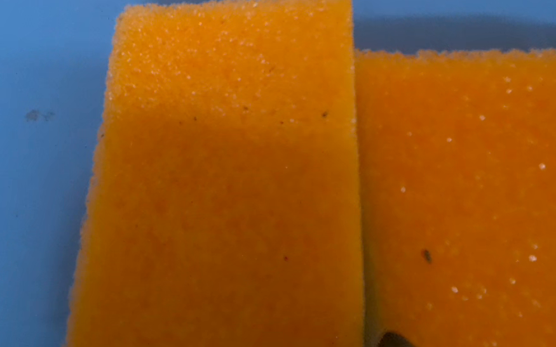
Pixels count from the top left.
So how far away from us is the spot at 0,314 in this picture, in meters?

0.115 metres.

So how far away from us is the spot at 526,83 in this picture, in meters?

0.140 metres.

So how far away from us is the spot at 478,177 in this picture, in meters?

0.129 metres.

